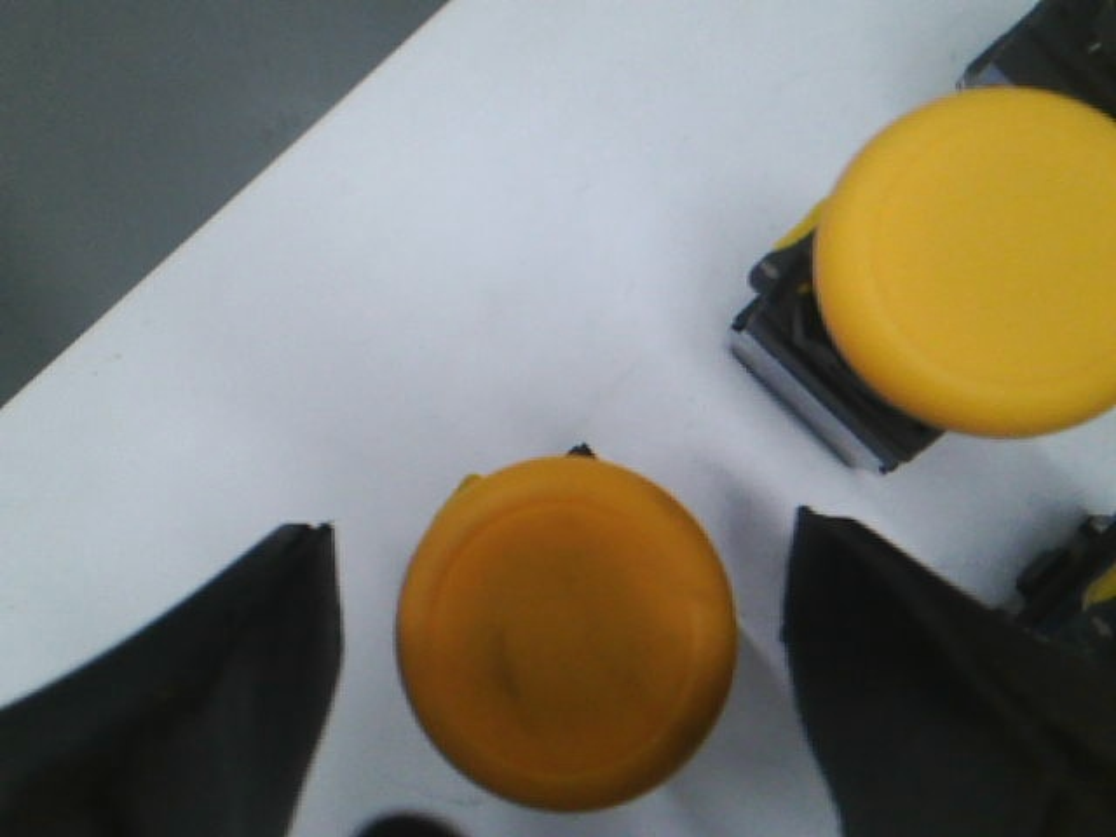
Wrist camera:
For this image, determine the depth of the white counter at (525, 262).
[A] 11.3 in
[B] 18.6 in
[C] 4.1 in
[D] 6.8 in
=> D
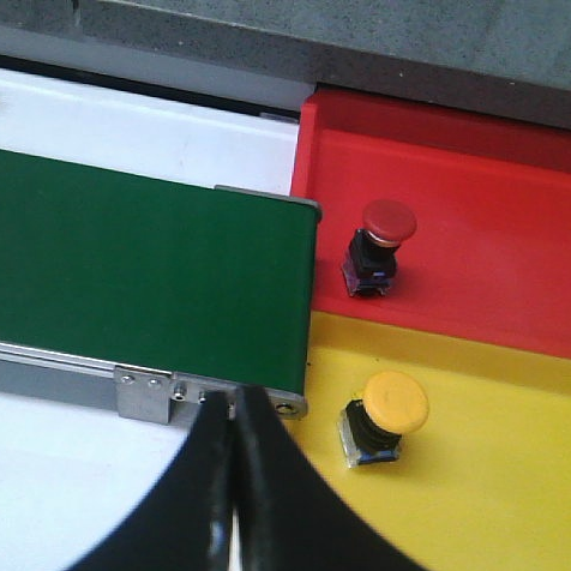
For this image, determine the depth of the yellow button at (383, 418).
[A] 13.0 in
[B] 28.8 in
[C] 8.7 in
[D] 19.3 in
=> A
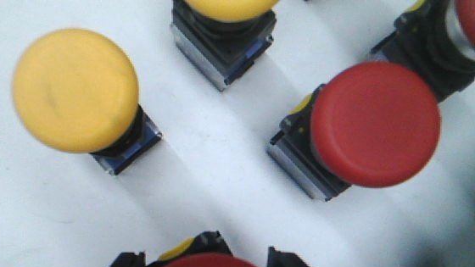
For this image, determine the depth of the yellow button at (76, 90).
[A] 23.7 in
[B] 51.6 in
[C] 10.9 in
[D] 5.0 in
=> D
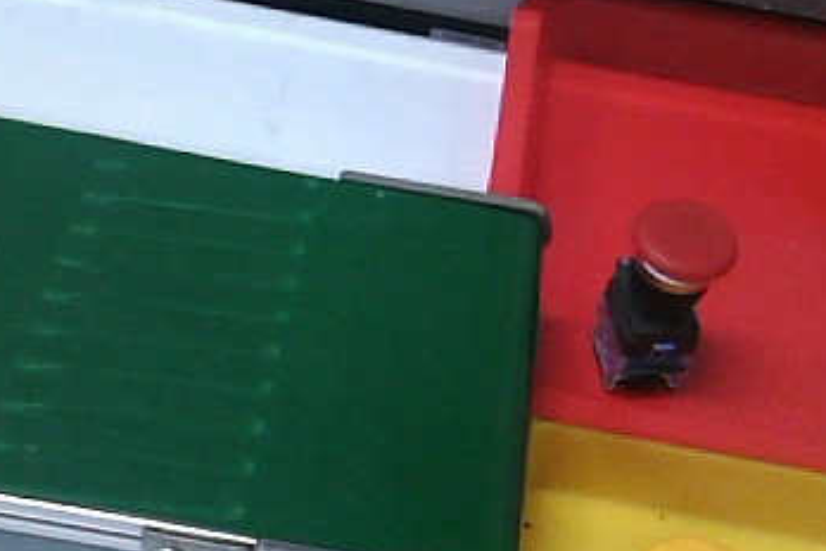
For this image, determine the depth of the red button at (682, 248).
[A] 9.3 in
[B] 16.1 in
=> B
